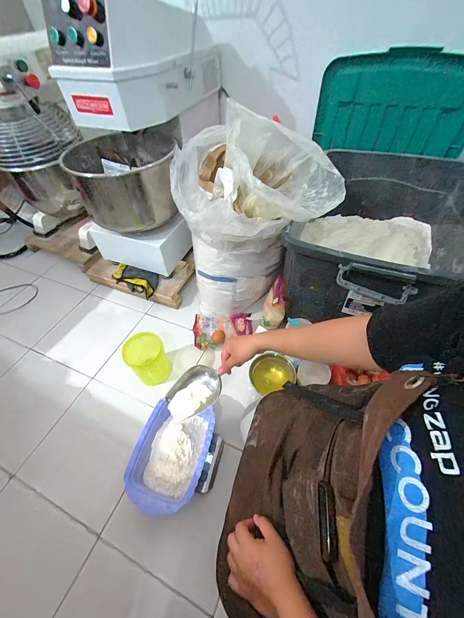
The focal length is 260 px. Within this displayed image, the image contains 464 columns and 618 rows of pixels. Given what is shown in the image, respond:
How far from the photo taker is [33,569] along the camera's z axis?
1.810ft

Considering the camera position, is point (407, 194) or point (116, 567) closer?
point (116, 567)

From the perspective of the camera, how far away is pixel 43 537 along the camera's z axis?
1.937 feet

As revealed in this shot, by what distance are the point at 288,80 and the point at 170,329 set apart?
1051 millimetres

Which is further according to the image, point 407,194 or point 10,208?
point 10,208

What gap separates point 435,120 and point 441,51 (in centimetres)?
20.3

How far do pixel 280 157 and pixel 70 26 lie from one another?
1.873ft

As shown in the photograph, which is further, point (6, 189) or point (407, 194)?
point (6, 189)

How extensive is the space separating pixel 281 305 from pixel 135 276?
585mm

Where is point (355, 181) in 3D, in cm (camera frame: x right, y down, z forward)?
(48.2, -50.0, 100.2)

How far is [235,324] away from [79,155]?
0.78m

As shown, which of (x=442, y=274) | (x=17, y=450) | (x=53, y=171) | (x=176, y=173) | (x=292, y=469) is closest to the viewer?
(x=292, y=469)

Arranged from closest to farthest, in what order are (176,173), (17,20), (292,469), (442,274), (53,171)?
(292,469) < (442,274) < (176,173) < (53,171) < (17,20)

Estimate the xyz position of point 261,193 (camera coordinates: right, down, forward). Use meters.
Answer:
(0.060, -0.234, 0.520)

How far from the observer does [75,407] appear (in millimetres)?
783

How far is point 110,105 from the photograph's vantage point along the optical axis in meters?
0.68

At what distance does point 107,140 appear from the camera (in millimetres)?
880

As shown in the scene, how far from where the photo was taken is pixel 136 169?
29.43 inches

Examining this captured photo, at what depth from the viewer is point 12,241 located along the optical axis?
4.354 ft

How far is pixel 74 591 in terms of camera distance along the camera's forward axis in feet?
1.74

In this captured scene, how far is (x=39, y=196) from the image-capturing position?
1.02 metres

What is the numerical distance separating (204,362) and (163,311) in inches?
11.45

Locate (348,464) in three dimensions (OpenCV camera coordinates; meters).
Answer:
(0.153, 0.204, 0.336)
